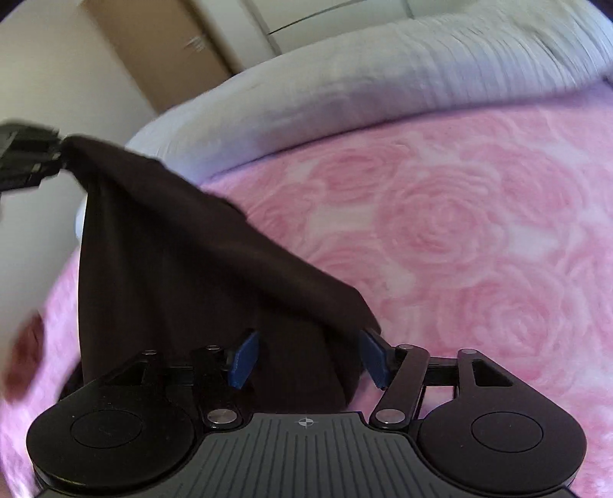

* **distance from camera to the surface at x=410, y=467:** 40 mm.
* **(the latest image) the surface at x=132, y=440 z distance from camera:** 42 mm.
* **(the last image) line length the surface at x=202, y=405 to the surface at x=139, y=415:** 16 mm.
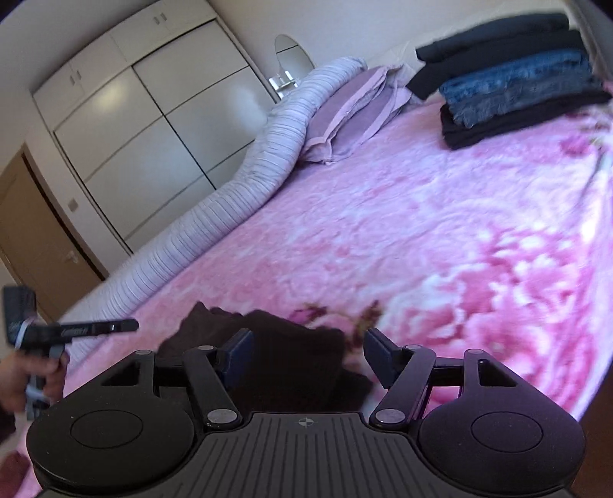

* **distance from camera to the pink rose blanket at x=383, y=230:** 339 mm.
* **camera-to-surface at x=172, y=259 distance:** 765 mm.
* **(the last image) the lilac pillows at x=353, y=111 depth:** 803 mm.
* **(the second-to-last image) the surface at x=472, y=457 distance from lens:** 39 mm.
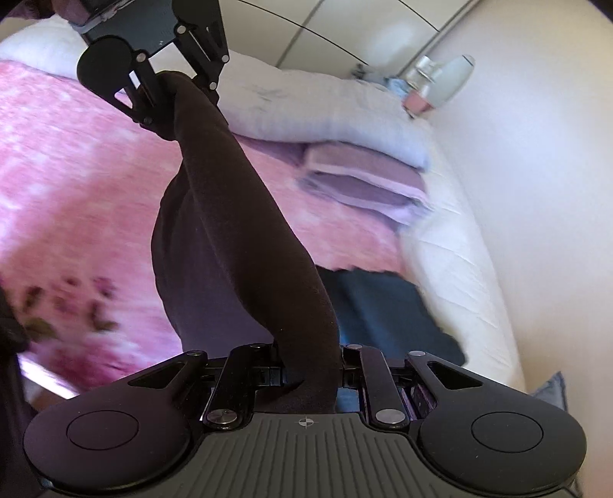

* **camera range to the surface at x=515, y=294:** 720 mm.
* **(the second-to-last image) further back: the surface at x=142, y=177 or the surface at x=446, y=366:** The surface at x=142, y=177.
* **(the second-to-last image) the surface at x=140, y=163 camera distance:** 1796 mm.
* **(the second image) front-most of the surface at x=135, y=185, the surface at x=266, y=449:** The surface at x=266, y=449.
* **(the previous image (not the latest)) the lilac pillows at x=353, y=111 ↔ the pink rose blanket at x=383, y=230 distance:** 645 mm.
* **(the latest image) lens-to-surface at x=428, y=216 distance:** 896 mm.
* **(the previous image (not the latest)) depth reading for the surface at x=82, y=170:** 1584 mm.
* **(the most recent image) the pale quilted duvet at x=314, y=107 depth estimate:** 753 mm.
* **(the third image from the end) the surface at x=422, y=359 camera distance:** 87 mm.
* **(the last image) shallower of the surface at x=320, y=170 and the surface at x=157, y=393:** The surface at x=157, y=393.
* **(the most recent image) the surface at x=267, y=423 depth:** 56 mm.
